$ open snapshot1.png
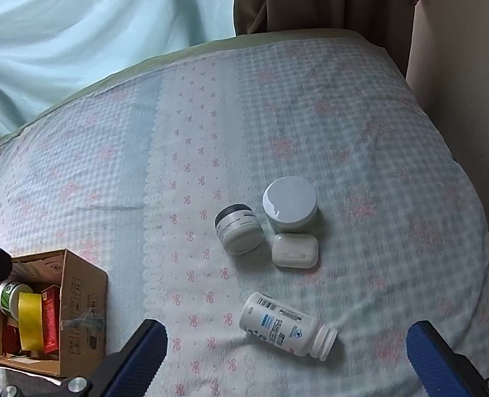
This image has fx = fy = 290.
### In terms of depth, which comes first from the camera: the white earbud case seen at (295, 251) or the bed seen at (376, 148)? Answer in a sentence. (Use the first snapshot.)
Checking the white earbud case seen at (295, 251) against the bed seen at (376, 148), the one with less depth is the white earbud case.

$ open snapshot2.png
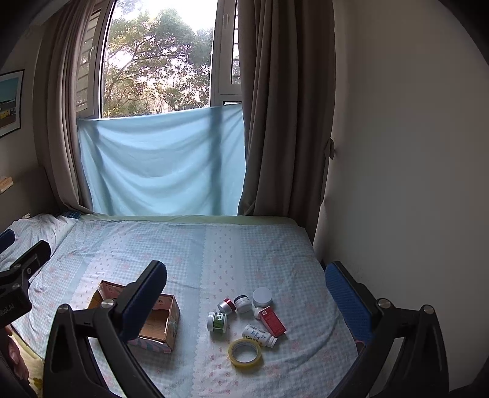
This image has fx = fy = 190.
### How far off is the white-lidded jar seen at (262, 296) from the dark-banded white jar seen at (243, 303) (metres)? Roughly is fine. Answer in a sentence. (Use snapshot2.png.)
The straight-line distance between the dark-banded white jar seen at (243, 303) and the white-lidded jar seen at (262, 296) is 0.08 m.

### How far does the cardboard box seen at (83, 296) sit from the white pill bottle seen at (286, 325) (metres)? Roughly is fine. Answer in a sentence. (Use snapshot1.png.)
The white pill bottle seen at (286, 325) and the cardboard box seen at (83, 296) sit about 0.28 m from each other.

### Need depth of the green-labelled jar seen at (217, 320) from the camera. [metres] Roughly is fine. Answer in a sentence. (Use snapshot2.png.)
The distance between the lens and the green-labelled jar seen at (217, 320) is 0.50 m.

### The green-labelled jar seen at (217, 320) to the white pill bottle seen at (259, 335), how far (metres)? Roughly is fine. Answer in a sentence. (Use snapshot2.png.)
From the green-labelled jar seen at (217, 320) to the white pill bottle seen at (259, 335) it is 0.14 m.

